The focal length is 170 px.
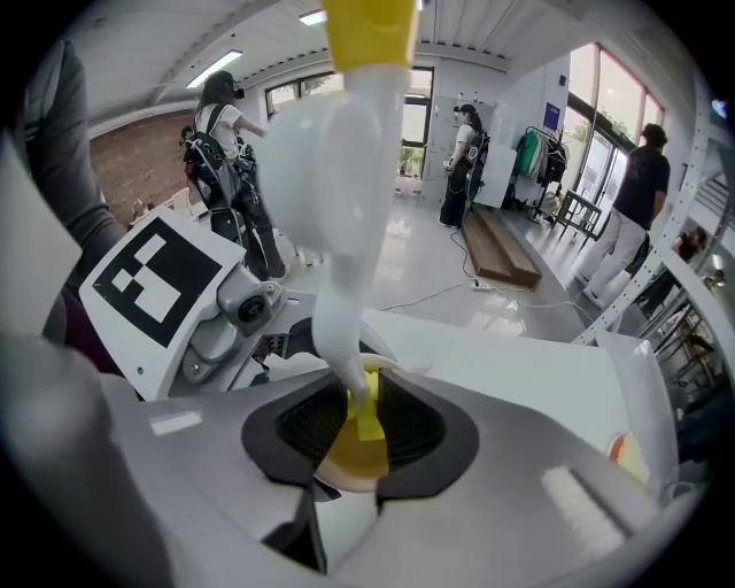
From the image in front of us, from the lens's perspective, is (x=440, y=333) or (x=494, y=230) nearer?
(x=440, y=333)

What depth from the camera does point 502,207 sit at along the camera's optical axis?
2368 mm

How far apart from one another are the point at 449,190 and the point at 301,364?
2.80 meters

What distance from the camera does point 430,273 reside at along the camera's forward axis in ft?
4.96

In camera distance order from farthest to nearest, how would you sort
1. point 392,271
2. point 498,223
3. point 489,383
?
1. point 498,223
2. point 392,271
3. point 489,383

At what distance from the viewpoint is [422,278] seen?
147.4cm

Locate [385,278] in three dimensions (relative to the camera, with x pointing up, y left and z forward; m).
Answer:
(0.095, -0.140, 1.476)

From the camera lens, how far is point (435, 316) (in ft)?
3.95

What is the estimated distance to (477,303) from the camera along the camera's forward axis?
1283 mm

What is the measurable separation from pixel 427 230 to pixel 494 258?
882mm

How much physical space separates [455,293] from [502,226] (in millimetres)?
1538

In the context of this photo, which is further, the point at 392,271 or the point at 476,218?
the point at 476,218

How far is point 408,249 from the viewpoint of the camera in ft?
5.80

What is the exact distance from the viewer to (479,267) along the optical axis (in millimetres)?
1455

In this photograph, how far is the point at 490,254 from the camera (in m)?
1.61

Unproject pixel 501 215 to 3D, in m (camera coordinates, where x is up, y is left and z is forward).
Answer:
(1.167, -2.078, 2.201)

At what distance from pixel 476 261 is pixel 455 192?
1.26 m

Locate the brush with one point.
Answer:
(339,231)
